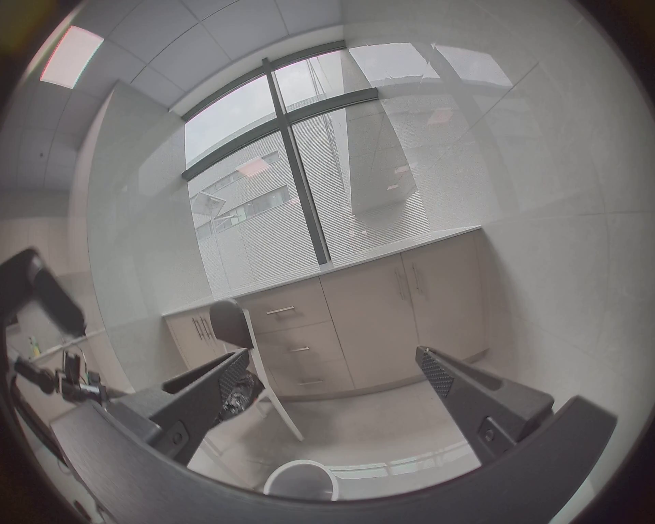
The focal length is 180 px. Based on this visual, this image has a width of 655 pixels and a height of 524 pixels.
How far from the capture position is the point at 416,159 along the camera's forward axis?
1.048 metres

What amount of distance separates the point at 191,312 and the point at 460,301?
1512mm

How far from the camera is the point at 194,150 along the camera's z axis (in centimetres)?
137.8

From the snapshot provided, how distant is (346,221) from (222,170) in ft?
4.058

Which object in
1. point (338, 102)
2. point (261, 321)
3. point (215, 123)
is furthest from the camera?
point (215, 123)

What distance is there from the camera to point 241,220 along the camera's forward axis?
4.515ft

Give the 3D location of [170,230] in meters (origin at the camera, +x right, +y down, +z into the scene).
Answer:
(-1.368, -0.277, 1.210)

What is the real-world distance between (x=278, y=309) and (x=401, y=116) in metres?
1.485

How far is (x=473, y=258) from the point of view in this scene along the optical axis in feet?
2.190

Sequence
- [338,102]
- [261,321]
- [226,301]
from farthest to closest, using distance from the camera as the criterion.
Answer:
[338,102]
[261,321]
[226,301]

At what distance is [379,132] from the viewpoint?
114.9 centimetres

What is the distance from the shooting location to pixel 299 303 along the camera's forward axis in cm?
81.7

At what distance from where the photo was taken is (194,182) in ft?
4.702

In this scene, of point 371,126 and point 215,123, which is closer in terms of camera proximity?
point 371,126

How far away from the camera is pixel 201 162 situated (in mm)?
1355

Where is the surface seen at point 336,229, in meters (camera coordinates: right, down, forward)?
(0.068, -0.231, 1.258)

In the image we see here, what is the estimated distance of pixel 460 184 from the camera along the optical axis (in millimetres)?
698

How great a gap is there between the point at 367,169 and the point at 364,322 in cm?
104.7

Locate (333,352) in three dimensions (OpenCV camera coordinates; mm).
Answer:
(30, 451, 822)

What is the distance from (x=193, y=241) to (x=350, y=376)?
174.7 centimetres

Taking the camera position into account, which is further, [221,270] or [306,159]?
[221,270]

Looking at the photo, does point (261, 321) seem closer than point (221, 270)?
Yes

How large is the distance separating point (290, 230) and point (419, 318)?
102.5 cm
